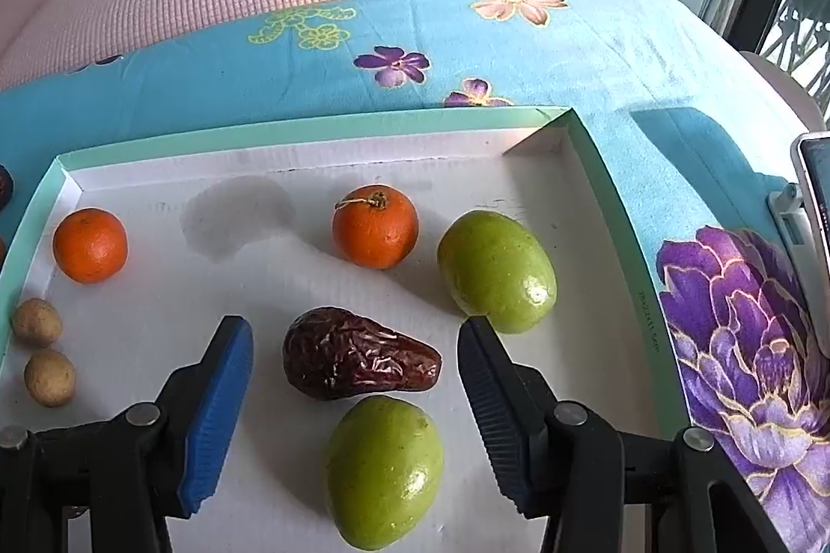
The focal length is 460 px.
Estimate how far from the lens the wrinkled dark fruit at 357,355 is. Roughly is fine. 15 cm.
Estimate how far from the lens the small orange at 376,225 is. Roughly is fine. 18 cm.
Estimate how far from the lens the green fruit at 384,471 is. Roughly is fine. 12 cm.
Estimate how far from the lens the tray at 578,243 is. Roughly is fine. 19 cm.
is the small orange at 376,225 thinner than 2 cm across No.
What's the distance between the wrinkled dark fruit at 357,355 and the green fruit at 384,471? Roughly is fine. 4 cm.
